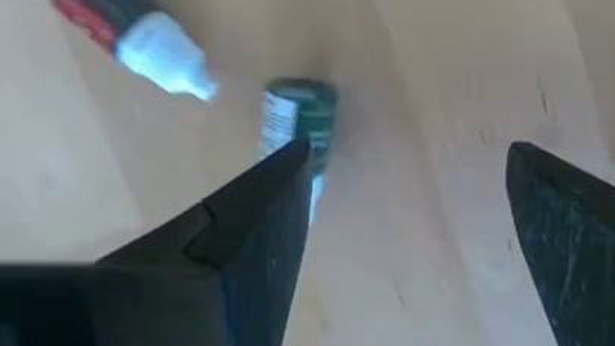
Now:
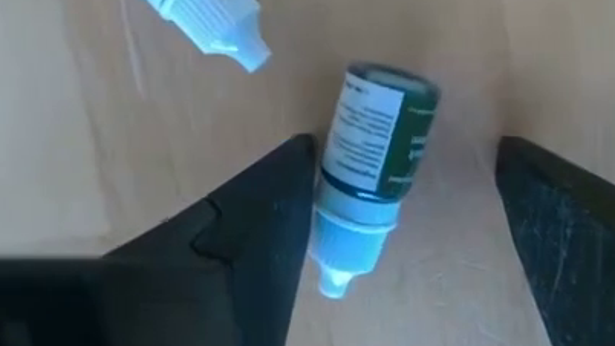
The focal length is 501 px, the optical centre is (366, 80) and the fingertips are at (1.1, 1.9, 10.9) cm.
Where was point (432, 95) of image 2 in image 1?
[325, 98]
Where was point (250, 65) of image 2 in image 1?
[203, 95]
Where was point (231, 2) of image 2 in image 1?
[181, 54]
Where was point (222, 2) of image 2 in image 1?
[175, 55]
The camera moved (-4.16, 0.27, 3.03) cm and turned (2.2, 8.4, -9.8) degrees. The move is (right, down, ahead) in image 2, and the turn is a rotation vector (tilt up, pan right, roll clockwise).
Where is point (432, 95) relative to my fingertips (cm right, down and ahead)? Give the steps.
In image 1: (325, 98)
Lens distortion: small
Without the rotation = (325, 98) rotated by (-2.2, -8.4, 9.8) degrees = (246, 104)
Shift in x = 246 - 432 = -186 px
Pixels from centre = 246 - 366 = -120 px
Depth = (focal length · move right - pixels from centre · move ahead) / shift = (501 · (-4.16) - (-120) · 3.03) / (-186) = (-2084.16 - (-363.6)) / (-186) = -1720.56 / (-186) = 9.3 cm
Right of the camera = (x - centre x) · depth / focal length = (432 - 366) · 9.3 / 501 = 1.2 cm
Down from the camera = (y - centre y) · depth / focal length = (95 - 80) · 9.3 / 501 = 0.3 cm
Offset = (right, down, depth) - fingertips = (1.2, 0.3, 9.3) - (1.1, 1.9, 10.9) = (0.1, -1.6, -1.6) cm
Between the fingers? no
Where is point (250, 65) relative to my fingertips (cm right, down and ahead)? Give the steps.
In image 1: (203, 95)
Lens distortion: small
Without the rotation = (203, 95) rotated by (-2.2, -8.4, 9.8) degrees = (115, 79)
Shift in x = 115 - 250 = -135 px
Pixels from centre = 115 - 366 = -251 px
Depth = (focal length · move right - pixels from centre · move ahead) / shift = (501 · (-4.16) - (-251) · 3.03) / (-135) = (-2084.16 - (-760.53)) / (-135) = -1323.63 / (-135) = 9.8 cm
Right of the camera = (x - centre x) · depth / focal length = (250 - 366) · 9.8 / 501 = -2.3 cm
Down from the camera = (y - centre y) · depth / focal length = (65 - 80) · 9.8 / 501 = -0.3 cm
Offset = (right, down, depth) - fingertips = (-2.3, -0.3, 9.8) - (1.1, 1.9, 10.9) = (-3.4, -2.2, -1.1) cm
Between the fingers? no
